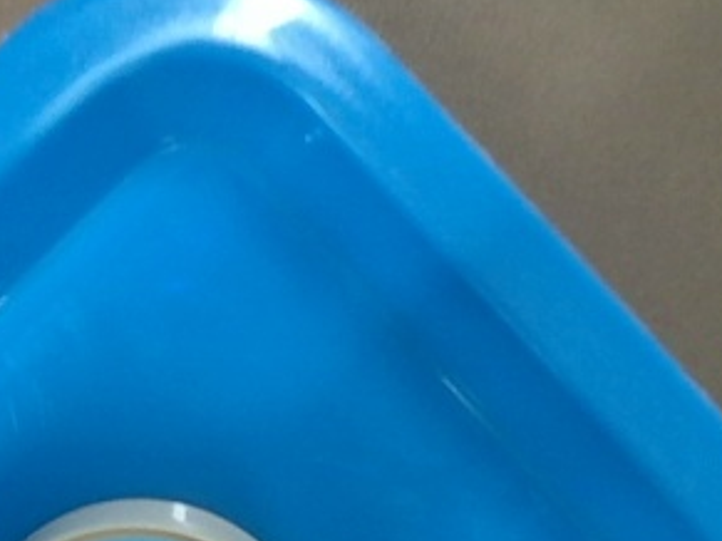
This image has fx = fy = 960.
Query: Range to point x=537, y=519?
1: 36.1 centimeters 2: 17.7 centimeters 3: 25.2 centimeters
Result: 2
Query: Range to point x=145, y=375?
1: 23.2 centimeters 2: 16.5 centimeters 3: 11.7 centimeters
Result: 2
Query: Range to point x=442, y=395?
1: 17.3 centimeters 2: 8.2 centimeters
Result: 1
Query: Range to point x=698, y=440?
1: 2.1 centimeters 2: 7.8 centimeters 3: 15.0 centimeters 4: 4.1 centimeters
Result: 3
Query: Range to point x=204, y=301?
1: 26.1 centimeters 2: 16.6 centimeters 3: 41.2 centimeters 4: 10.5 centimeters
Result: 2
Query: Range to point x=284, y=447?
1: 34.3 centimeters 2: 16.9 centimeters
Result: 2
